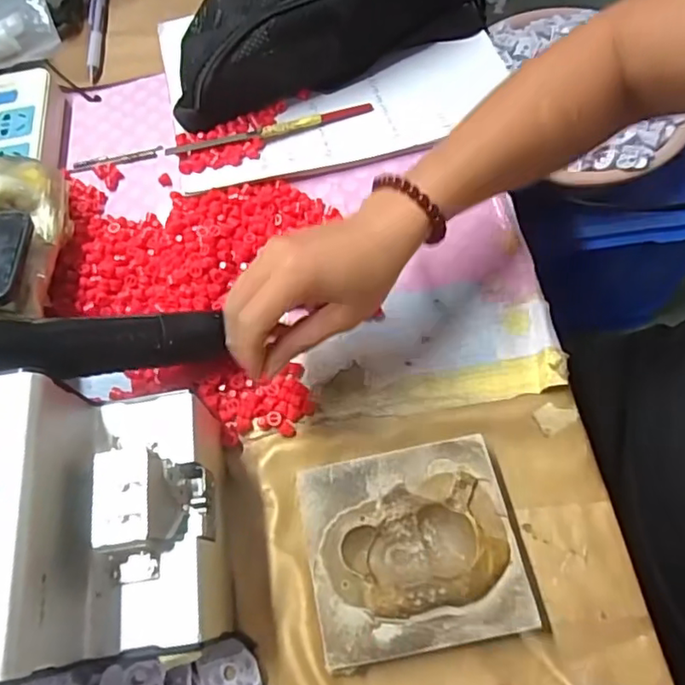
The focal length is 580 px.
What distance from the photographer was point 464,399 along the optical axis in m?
0.399

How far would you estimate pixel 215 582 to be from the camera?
13.85 inches

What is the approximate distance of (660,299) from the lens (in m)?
1.126

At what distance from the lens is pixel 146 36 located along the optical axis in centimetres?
57.2

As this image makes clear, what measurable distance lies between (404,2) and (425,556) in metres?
0.433

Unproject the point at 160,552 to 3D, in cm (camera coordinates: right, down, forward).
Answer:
(-9.1, 10.3, 29.8)

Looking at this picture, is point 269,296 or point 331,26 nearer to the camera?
point 269,296

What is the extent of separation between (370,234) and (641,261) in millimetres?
874

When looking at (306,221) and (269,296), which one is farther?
(306,221)

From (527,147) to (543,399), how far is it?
0.162m

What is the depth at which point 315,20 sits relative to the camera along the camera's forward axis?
1.510 feet

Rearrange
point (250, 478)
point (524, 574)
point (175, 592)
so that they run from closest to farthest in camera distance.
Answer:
point (175, 592)
point (524, 574)
point (250, 478)

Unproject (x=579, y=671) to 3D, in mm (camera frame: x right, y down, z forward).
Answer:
(126, 174, 341)

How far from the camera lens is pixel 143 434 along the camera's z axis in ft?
1.056

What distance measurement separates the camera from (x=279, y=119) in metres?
0.496

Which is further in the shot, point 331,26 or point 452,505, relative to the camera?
point 331,26

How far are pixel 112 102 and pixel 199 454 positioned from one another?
373mm

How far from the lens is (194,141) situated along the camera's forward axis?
493 millimetres

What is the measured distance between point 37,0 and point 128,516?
0.502 meters

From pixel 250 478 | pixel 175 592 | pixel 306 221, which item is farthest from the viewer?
pixel 306 221

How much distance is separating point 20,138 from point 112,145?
0.077 meters

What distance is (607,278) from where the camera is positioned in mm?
1068

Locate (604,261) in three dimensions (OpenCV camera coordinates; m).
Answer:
(0.453, -0.145, 1.030)
